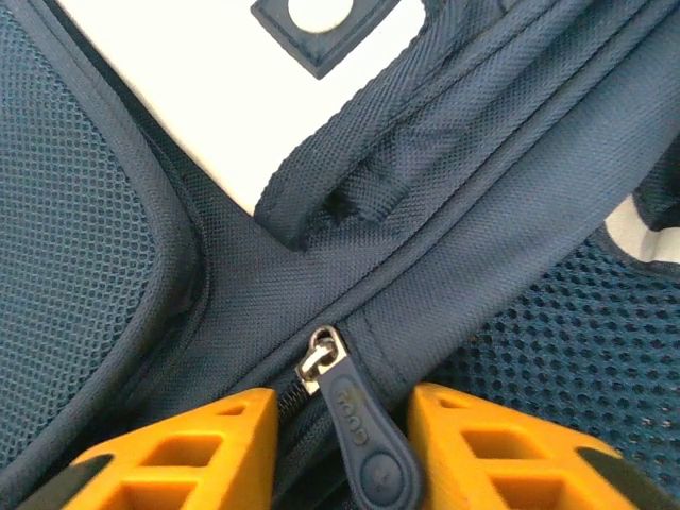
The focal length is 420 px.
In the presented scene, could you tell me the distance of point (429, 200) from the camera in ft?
0.276

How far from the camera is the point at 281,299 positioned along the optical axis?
0.306 feet

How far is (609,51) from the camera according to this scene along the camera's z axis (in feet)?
0.271

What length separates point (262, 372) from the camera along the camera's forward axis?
0.301ft

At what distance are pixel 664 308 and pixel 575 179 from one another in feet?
0.159

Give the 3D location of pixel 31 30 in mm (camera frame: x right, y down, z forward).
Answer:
(-75, -55, 102)

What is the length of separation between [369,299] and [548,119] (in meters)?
0.052

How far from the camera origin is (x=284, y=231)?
93 millimetres

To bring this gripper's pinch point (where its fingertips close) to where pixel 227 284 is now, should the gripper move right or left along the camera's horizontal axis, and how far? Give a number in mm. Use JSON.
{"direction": "left", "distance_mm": 28}

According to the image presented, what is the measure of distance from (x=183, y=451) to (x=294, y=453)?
0.084ft

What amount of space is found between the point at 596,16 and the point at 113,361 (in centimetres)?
12.3

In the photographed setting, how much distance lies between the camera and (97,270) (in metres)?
0.093

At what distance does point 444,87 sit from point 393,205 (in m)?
0.026

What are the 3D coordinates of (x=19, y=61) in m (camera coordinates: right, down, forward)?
(-0.078, -0.048, 0.101)

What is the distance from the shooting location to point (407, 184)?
0.085 metres

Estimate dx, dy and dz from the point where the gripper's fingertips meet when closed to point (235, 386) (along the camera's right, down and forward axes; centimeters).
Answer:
(-2.5, -0.5, 0.0)

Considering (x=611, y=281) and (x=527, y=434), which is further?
(x=611, y=281)

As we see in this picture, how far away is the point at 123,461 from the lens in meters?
0.063

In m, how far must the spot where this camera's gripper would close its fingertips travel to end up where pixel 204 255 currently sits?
0.049

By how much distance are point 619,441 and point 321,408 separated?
2.80 inches

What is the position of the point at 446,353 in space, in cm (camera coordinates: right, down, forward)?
(2.2, 2.0, 8.4)

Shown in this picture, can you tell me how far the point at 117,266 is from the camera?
9.2 centimetres
